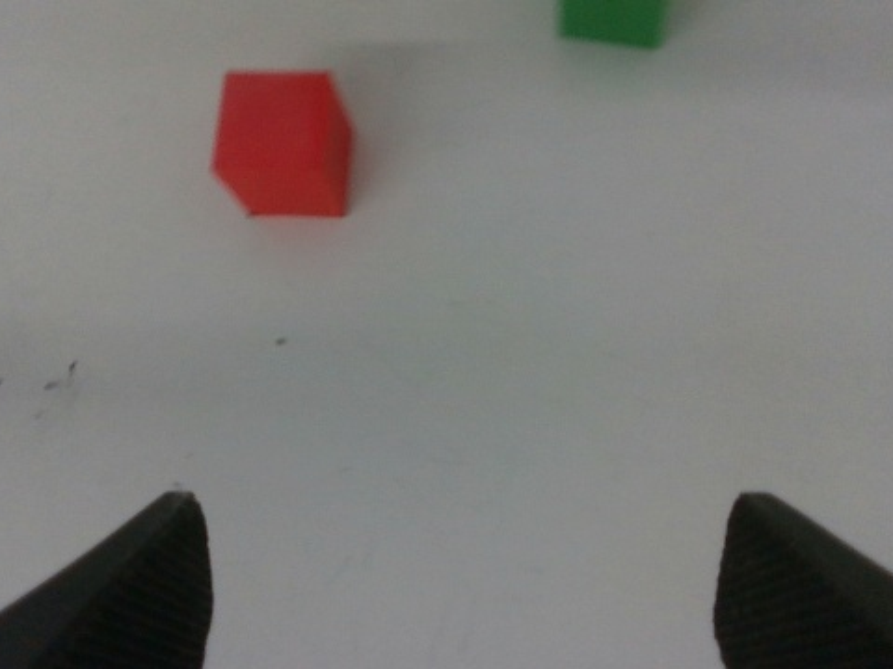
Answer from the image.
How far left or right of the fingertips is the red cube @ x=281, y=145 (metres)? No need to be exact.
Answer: The TCP must translate sideways to align with the red cube @ x=281, y=145, by 0.07 metres left.
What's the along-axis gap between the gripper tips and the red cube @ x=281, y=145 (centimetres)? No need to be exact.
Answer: The axial distance from the jaws to the red cube @ x=281, y=145 is 28 centimetres.
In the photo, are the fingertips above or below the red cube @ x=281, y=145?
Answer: The fingertips appear below the red cube @ x=281, y=145 in the photo.
